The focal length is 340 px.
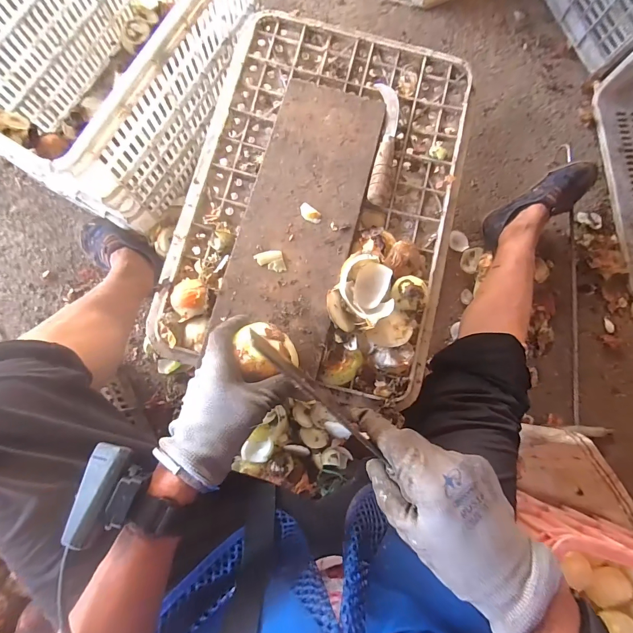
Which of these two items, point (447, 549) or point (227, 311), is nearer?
point (447, 549)

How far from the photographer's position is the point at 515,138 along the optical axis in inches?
30.52

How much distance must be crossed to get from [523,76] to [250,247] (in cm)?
81.7

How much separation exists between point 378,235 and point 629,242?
2.189ft

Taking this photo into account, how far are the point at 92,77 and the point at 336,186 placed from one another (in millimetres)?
660

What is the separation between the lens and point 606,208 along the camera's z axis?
2.440ft

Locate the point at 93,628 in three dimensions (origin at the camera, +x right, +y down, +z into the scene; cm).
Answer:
(-15.0, 21.1, 23.0)

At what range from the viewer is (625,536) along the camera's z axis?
0.531 m

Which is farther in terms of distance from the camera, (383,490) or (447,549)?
(383,490)

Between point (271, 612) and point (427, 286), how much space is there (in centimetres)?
35.7

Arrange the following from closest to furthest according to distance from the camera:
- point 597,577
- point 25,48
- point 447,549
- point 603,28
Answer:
point 447,549 < point 597,577 < point 25,48 < point 603,28

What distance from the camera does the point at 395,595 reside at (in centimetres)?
30.0

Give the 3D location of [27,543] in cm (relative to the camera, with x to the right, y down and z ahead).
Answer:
(-24.0, 18.9, 28.3)

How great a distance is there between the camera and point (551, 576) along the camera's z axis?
219mm

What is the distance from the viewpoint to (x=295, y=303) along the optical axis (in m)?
0.398

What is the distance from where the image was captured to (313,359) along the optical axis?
1.298ft

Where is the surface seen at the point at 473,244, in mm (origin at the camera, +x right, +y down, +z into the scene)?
(326, -149, 706)

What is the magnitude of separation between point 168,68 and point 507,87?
2.383 ft

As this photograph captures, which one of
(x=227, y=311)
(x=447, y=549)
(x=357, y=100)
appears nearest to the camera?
(x=447, y=549)

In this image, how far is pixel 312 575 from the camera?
0.298 m

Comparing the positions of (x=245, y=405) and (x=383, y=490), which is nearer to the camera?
(x=383, y=490)

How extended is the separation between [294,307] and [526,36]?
0.909 m

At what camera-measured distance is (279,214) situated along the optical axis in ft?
1.364
